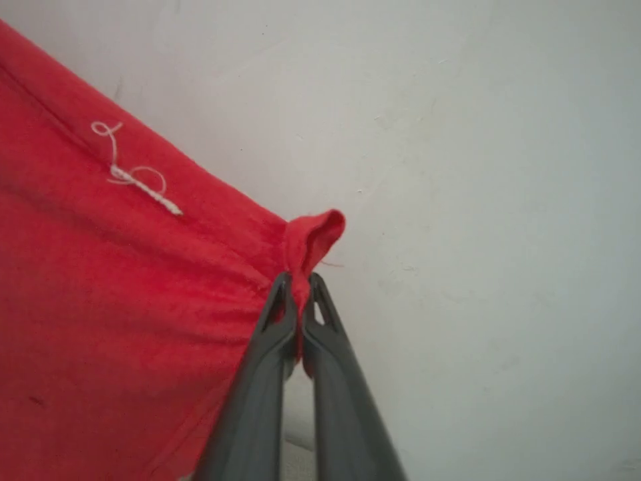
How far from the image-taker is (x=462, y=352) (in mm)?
379

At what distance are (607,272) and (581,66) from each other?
0.637ft

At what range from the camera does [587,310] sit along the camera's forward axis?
34.3cm

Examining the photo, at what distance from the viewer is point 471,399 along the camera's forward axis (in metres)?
0.418

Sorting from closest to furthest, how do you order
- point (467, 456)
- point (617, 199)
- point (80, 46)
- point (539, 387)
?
point (80, 46)
point (617, 199)
point (539, 387)
point (467, 456)

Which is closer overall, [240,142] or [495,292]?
[240,142]

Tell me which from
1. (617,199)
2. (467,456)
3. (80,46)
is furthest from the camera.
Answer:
(467,456)

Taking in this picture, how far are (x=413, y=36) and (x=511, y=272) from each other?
0.750ft

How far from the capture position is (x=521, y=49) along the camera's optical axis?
238 millimetres

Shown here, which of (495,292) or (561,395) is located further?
(561,395)

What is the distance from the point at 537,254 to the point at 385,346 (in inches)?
7.06

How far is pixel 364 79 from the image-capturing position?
0.827 feet

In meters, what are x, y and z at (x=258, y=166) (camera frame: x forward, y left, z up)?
(0.287, 0.055, 0.065)

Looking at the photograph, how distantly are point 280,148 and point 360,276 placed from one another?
148 millimetres

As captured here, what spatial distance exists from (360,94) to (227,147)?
4.65 inches

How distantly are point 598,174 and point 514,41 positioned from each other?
0.445 ft

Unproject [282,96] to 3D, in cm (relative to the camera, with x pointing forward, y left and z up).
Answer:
(25.9, 3.1, 11.4)

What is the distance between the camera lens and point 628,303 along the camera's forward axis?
336 mm

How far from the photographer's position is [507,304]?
0.344 m

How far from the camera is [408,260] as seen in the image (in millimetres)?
325

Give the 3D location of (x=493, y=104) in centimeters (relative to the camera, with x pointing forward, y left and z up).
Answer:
(25.8, -13.1, 10.4)

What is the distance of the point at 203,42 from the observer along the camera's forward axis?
9.51 inches

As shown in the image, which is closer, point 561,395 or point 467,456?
point 561,395
